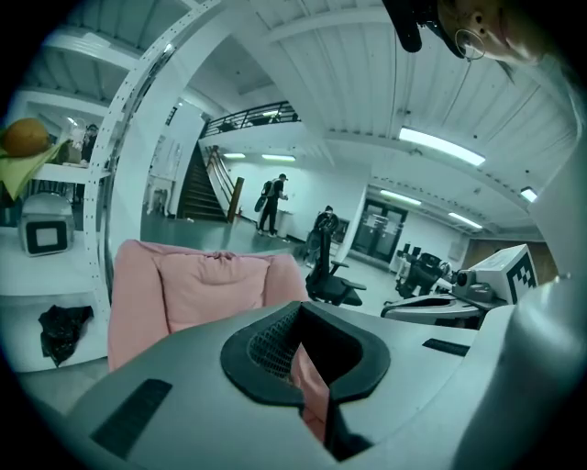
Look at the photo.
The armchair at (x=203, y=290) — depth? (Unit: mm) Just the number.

347

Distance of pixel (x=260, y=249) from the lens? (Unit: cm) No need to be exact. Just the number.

242

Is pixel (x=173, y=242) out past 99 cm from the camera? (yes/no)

yes

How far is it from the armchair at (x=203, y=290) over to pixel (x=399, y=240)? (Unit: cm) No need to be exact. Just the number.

524

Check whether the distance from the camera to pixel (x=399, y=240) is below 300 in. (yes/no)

yes

